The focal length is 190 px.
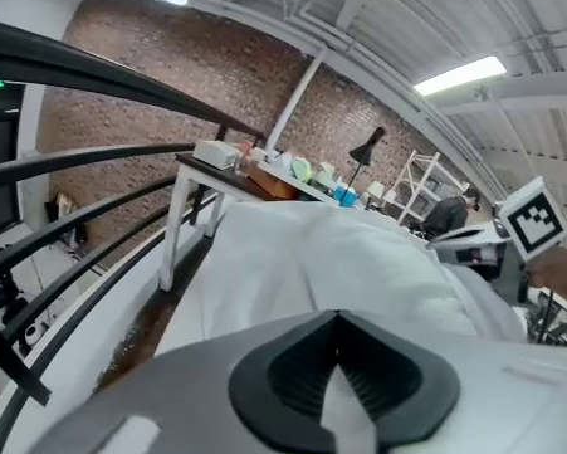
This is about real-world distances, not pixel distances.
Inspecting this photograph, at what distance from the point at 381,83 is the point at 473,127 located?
1818 mm

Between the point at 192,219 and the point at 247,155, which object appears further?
the point at 192,219

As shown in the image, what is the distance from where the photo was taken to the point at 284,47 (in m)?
2.186

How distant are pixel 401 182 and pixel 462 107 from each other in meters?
1.559

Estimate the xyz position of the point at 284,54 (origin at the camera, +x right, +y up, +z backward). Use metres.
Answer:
(-0.120, 2.504, -2.231)

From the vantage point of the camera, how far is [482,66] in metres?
0.667

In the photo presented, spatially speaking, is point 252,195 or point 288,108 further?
point 288,108

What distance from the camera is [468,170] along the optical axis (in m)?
2.588

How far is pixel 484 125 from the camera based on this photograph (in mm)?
1701

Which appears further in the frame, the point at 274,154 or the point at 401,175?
the point at 401,175

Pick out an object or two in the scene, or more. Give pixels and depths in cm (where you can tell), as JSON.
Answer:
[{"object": "bare brick wall", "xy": [190, 49]}, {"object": "long strip light", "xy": [460, 74], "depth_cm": 92.1}]

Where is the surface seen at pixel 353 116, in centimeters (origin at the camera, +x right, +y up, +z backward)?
(101.1, 171.3, -250.8)

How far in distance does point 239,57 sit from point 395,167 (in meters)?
3.041

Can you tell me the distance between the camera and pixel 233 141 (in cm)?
272.4

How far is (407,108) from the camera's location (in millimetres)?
2342

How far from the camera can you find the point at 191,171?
2.506 feet

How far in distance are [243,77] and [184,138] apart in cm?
126.2

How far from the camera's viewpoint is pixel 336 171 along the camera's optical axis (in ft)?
9.296
